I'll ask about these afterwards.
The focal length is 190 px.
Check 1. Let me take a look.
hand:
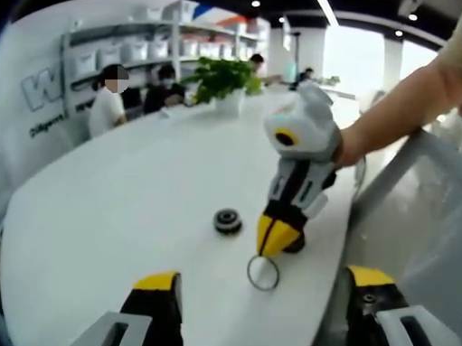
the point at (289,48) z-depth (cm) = 181.3
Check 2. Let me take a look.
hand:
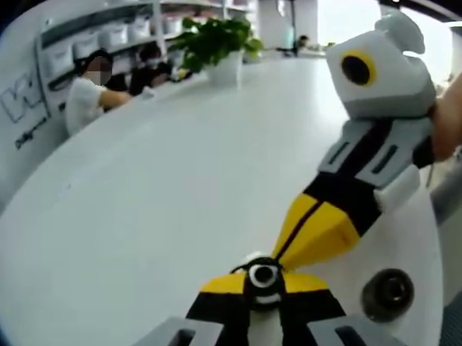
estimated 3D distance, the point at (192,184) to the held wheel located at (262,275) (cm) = 15.0
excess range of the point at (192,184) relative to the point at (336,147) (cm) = 10.6
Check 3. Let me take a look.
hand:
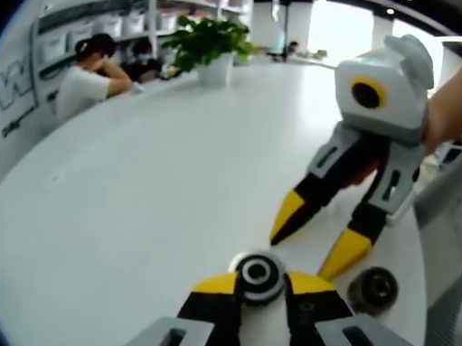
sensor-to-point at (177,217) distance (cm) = 19.4
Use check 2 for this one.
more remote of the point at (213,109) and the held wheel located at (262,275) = point at (213,109)
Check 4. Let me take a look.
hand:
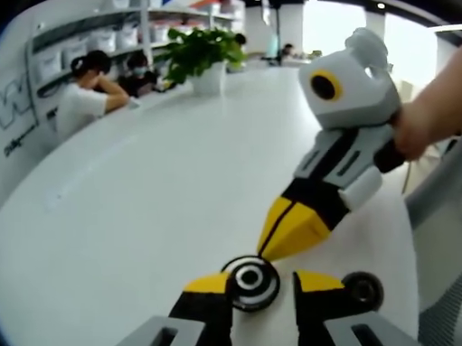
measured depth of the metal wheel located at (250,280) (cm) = 12.5
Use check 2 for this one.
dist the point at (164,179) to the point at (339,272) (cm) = 23.8
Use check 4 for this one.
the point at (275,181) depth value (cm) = 24.8
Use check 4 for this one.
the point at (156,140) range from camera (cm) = 41.9
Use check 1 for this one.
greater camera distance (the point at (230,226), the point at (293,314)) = point at (230,226)
